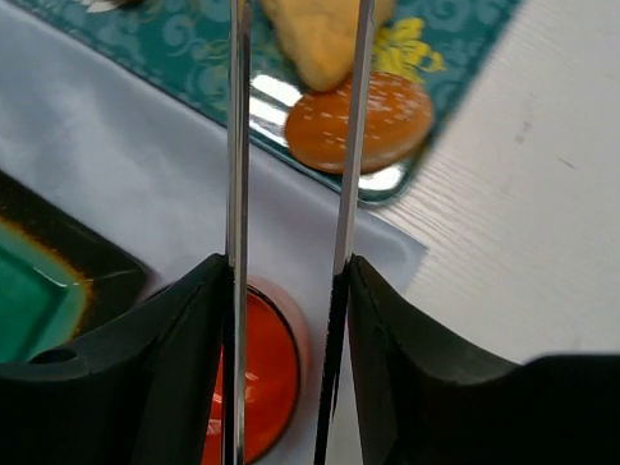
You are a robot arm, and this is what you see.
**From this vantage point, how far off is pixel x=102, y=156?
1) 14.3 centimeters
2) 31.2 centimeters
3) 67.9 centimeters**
2)

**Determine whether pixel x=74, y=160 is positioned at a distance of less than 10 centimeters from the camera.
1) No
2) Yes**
1)

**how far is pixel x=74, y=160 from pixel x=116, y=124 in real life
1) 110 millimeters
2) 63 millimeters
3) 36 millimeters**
3)

